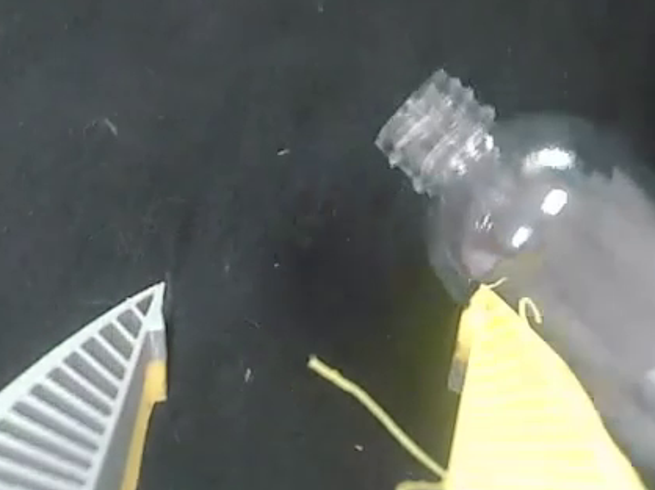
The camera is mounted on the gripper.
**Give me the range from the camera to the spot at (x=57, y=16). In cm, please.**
Approximately 14.7 centimeters.

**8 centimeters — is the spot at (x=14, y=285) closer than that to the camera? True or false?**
False.

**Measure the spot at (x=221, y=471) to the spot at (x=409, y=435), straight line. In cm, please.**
Approximately 4.5 centimeters.

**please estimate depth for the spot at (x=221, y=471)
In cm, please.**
Approximately 17.1 centimeters.

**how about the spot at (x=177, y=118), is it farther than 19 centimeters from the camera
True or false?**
False.

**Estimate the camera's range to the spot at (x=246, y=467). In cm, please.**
Approximately 17.0 centimeters.

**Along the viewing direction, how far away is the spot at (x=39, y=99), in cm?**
Approximately 15.1 centimeters.

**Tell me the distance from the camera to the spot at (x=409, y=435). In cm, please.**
Approximately 16.8 centimeters.

